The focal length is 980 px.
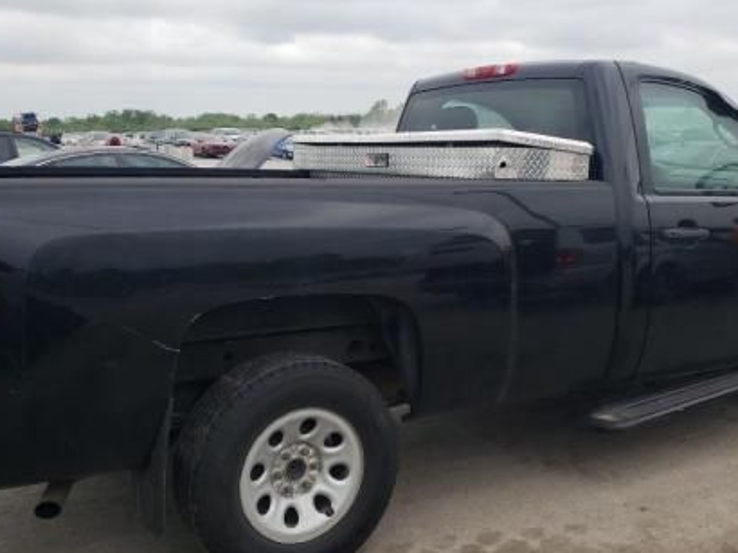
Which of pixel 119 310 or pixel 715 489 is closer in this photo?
pixel 119 310

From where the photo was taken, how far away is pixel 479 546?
12.5 feet

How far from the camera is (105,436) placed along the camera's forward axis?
3.15m

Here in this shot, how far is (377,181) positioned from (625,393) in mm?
1856

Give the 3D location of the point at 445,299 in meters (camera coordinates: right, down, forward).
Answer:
(0.29, 0.09, 3.69)

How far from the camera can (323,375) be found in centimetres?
344

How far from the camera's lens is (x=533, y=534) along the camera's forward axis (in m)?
3.92

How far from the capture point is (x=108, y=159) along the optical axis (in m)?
12.9

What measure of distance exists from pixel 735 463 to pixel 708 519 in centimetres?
80

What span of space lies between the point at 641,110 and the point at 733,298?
0.99 metres

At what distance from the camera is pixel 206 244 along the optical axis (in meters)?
3.19

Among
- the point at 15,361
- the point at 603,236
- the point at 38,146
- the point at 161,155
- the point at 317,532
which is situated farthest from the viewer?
the point at 38,146

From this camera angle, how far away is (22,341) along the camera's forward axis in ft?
9.64

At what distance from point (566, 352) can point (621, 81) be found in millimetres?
1308

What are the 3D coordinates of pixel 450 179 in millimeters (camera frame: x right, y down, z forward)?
(331, -392, 3966)

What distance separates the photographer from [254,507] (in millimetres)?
3373

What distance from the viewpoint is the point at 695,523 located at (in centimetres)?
400

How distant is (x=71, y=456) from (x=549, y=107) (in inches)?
108

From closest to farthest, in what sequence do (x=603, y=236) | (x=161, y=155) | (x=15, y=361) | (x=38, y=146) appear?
(x=15, y=361) < (x=603, y=236) < (x=161, y=155) < (x=38, y=146)

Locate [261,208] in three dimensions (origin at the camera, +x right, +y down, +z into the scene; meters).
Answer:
(-0.36, -0.23, 3.32)

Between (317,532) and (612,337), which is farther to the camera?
(612,337)

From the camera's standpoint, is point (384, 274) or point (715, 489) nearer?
point (384, 274)

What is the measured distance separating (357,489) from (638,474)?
5.52ft
